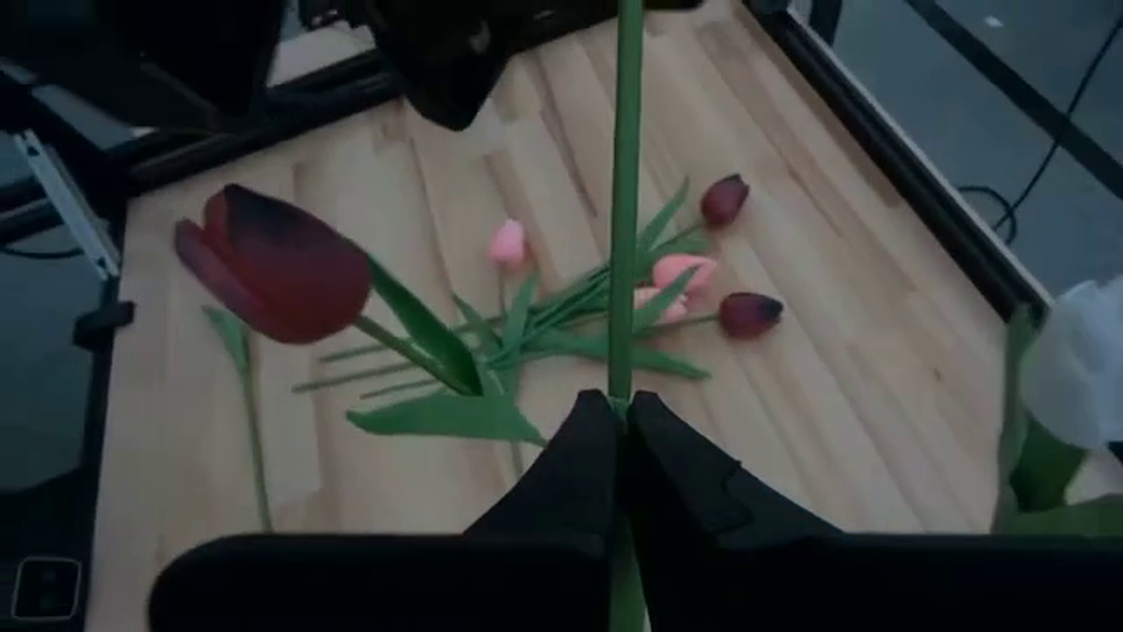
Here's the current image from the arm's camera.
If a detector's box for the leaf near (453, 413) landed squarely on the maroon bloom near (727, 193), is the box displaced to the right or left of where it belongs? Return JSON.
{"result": "right"}
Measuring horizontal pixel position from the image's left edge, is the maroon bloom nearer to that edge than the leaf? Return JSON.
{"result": "no"}
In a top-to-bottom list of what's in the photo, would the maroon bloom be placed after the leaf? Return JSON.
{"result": "no"}
